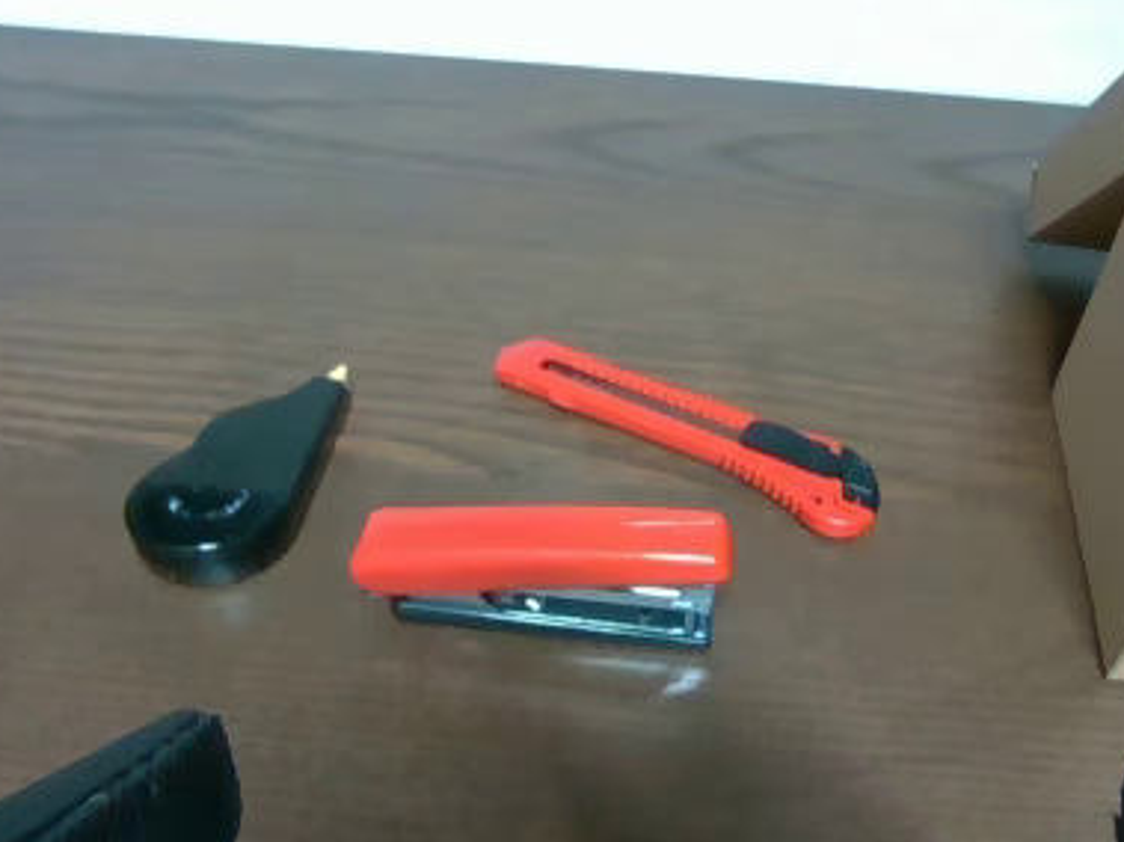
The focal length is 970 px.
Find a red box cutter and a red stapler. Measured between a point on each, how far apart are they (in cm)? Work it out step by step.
Red box cutter: at (802, 469), depth: about 31.9 cm
Red stapler: at (585, 573), depth: about 25.5 cm
Difference across the image: about 7.0 cm
Depth difference = 31.9 - 25.5 = 6.4 cm
Distance = sqrt(difference across the image^2 + depth difference^2) = sqrt(7.0^2 + 6.4^2) = 9.5 cm
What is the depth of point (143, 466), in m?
0.315
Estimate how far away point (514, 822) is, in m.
0.237
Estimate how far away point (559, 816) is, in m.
0.239
